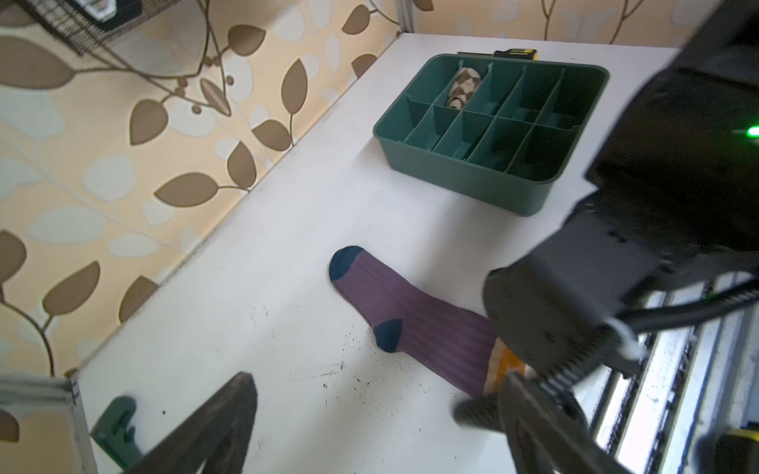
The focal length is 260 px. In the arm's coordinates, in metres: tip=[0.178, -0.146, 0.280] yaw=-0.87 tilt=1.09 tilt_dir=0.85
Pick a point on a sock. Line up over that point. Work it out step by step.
Sock: pixel (441, 333)
Going straight down, the gripper lands at: (439, 419)
Error right in the picture ≈ 0.015 m
Error up in the picture ≈ 0.089 m
Picture right, in the arm's axes = (cos(yaw), sin(yaw)) = (cos(-0.87), sin(-0.87)) = (0.645, -0.764)
Picture up, in the arm's axes = (-sin(yaw), cos(yaw)) = (0.764, 0.645)
Move = error right × picture right + error up × picture up = 0.015 × (0.645, -0.764) + 0.089 × (0.764, 0.645) = (0.078, 0.046) m
Target = tip + move = (0.178, -0.146) + (0.078, 0.046) = (0.256, -0.100) m
Distance to move = √(0.078² + 0.046²) = 0.091 m
Lined up before moving (within 0.02 m)? 0.091 ≥ 0.02, so no
